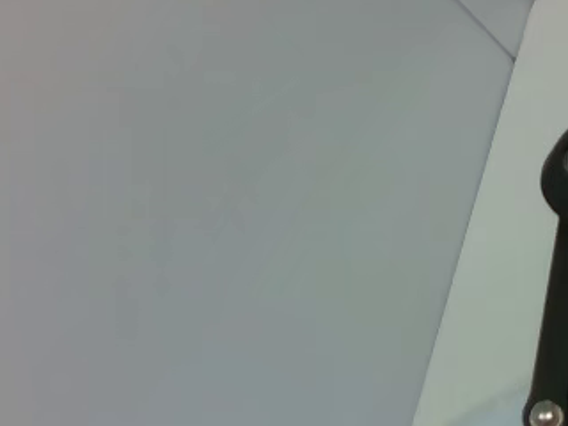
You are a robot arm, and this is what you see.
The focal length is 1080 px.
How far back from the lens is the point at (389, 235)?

Maybe 576mm.

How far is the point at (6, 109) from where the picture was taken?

Estimated at 447mm.

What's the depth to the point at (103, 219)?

460mm from the camera.

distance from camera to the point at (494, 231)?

596mm from the camera.

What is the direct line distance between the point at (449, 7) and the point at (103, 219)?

I get 326mm.

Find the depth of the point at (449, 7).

Its depth is about 695mm.

